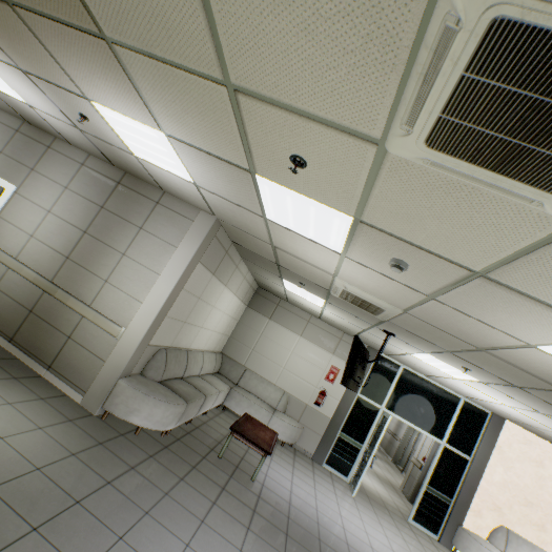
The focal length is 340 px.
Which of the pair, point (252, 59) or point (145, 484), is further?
point (145, 484)

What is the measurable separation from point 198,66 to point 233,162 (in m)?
1.02

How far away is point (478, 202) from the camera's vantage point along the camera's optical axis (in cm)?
191

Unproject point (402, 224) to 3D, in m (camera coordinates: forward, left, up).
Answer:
(2.54, -0.92, 0.38)

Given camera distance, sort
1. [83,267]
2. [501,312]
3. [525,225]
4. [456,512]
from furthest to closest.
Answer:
[456,512] → [83,267] → [501,312] → [525,225]

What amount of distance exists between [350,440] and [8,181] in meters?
9.42

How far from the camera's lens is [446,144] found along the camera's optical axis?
5.16ft

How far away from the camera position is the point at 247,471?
5.69 m

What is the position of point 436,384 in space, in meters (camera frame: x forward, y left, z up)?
(9.02, -4.14, -2.81)

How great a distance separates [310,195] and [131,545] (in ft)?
11.0

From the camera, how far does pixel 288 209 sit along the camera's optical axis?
11.1 feet

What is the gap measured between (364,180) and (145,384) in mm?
4224

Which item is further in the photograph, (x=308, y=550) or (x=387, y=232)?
(x=308, y=550)

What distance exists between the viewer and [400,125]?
1.62 m

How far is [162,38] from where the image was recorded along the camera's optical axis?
1.94 metres

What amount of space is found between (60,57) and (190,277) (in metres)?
3.20

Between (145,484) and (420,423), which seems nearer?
(145,484)

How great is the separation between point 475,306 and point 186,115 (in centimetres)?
306

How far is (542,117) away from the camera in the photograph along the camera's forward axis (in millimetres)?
1252

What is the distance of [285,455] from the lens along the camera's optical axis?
25.5 feet

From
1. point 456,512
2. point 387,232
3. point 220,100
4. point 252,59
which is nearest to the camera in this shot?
point 252,59

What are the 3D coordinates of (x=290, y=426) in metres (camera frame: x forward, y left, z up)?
(8.33, -0.34, -3.69)

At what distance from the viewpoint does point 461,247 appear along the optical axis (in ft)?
7.97
